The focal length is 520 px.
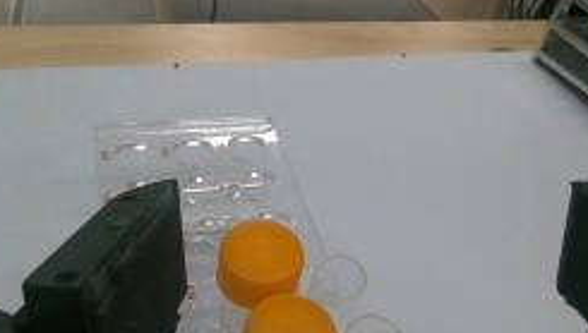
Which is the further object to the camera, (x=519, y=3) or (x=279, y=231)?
(x=519, y=3)

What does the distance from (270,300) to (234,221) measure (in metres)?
0.089

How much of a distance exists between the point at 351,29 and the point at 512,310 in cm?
34.8

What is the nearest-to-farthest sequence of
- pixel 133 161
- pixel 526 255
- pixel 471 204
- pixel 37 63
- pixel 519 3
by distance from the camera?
pixel 133 161, pixel 526 255, pixel 471 204, pixel 37 63, pixel 519 3

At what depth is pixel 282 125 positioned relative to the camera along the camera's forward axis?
1.205ft

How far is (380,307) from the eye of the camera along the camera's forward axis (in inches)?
10.31

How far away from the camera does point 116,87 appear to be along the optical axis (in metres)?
0.373

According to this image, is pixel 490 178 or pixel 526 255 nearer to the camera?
pixel 526 255

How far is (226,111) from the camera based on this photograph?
37.1 centimetres

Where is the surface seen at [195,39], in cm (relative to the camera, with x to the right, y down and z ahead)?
(-8.7, -11.2, 47.9)

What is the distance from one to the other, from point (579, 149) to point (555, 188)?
6.2 centimetres

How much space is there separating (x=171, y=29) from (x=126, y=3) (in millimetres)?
1590

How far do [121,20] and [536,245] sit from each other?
1.776m

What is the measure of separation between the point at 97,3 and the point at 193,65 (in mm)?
1685

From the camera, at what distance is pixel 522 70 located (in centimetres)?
48.4

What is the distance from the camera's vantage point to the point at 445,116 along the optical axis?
0.408 meters

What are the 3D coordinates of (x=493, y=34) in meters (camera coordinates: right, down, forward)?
(0.222, -0.146, 0.580)

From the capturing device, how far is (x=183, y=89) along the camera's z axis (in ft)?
1.258

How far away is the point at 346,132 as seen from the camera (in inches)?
14.63

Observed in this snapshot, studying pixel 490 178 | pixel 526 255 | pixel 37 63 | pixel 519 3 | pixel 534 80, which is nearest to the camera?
pixel 526 255

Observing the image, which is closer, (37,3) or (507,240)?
(507,240)

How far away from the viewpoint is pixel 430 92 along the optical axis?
0.431m

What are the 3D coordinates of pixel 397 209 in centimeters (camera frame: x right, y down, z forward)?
(6.4, 2.7, 31.9)
